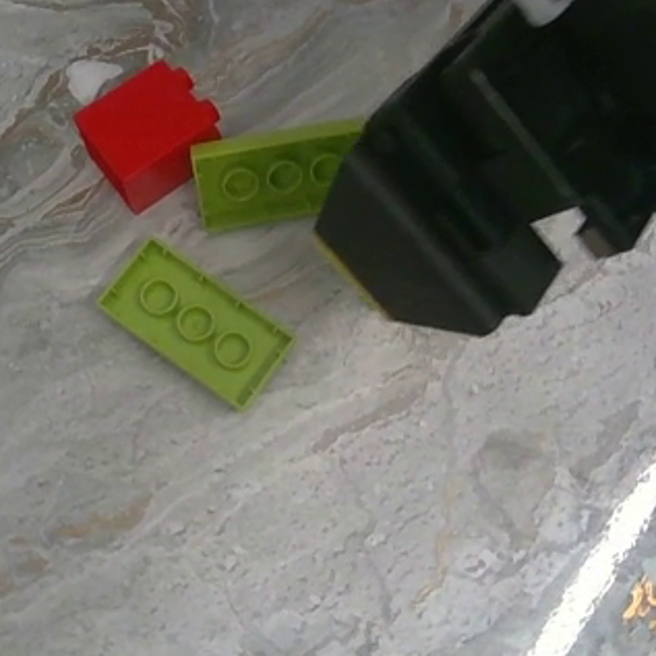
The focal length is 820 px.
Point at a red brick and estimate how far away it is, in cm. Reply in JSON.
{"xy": [147, 131], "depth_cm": 28.0}
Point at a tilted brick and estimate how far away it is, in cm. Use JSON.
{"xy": [272, 176], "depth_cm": 29.2}
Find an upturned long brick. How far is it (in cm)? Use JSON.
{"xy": [195, 321], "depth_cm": 28.6}
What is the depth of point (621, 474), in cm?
28.7
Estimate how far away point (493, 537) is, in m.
0.278
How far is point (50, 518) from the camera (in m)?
0.273
